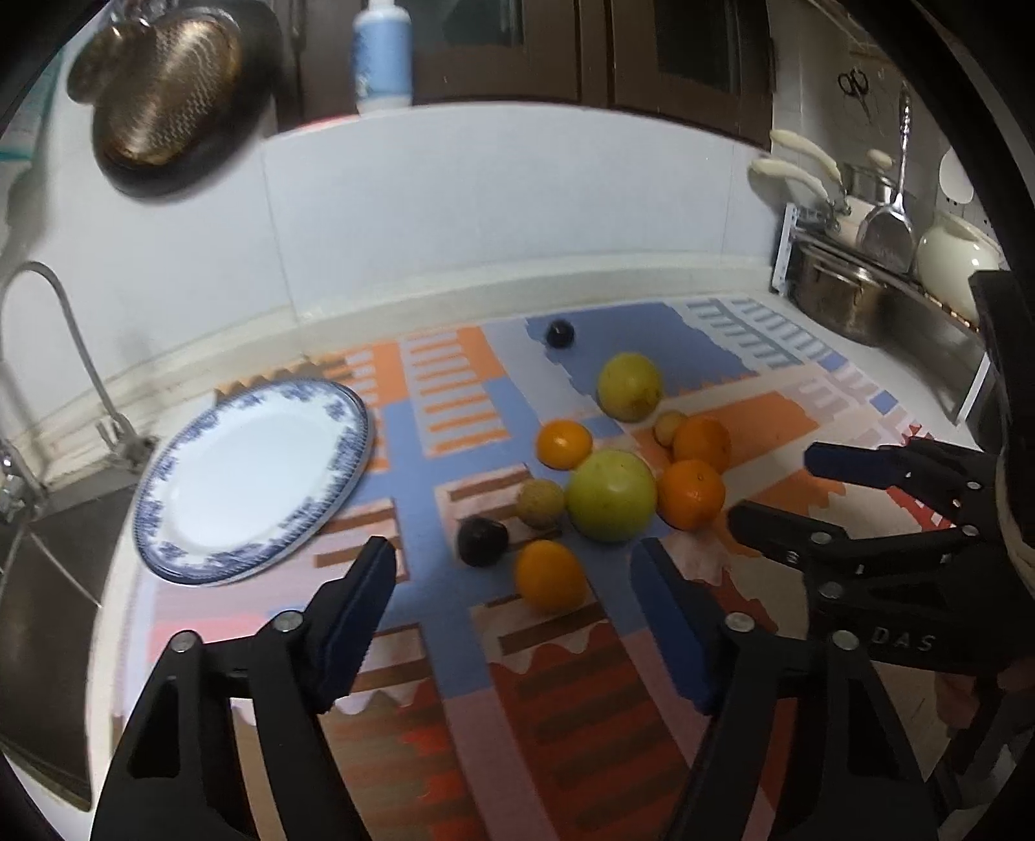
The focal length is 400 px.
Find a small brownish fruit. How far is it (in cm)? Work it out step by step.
Location: (541, 503)
Edges: (540, 479), (540, 530)
Size in the image = 530 − 479 = 51 px
Actual size ≈ 2.8 cm
Depth = focal length × actual size / size in the image = 400 × 2.8 / 51 = 22.0 cm
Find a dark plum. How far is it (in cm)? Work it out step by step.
Location: (482, 542)
Edges: (455, 541), (509, 541)
Size in the image = 509 − 455 = 54 px
Actual size ≈ 2.7 cm
Depth = focal length × actual size / size in the image = 400 × 2.7 / 54 = 20.0 cm
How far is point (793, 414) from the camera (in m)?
0.29
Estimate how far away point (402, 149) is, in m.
0.30
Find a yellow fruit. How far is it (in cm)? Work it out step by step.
Location: (629, 387)
Edges: (611, 417), (647, 358)
Size in the image = √((647 − 611)² + (417 − 358)²) = 69 px
Actual size ≈ 5.0 cm
Depth = focal length × actual size / size in the image = 400 × 5.0 / 69 = 29.0 cm
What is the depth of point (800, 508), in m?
0.21
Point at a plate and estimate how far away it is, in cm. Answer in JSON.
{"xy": [195, 550], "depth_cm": 19.4}
